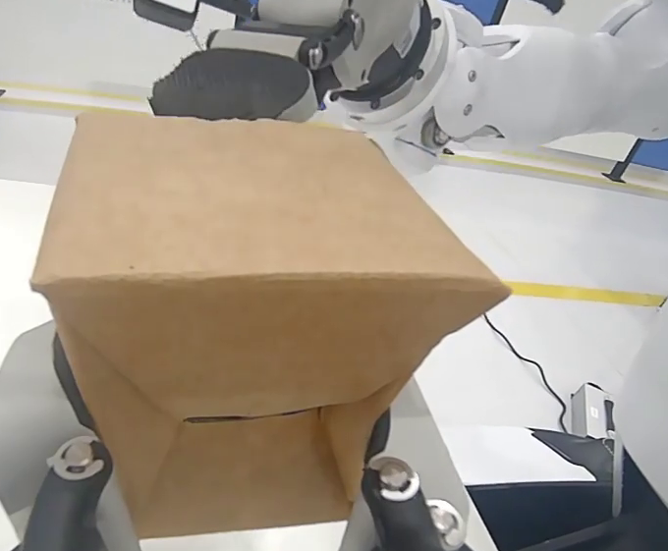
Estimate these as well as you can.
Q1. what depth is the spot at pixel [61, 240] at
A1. 0.2 ft

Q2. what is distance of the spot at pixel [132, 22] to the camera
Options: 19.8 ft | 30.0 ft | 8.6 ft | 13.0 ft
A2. 8.6 ft

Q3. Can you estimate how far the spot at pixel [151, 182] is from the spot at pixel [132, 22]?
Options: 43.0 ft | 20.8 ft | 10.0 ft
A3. 10.0 ft

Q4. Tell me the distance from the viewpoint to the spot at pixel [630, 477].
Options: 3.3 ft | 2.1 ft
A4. 2.1 ft

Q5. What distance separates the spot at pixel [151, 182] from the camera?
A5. 0.3 ft

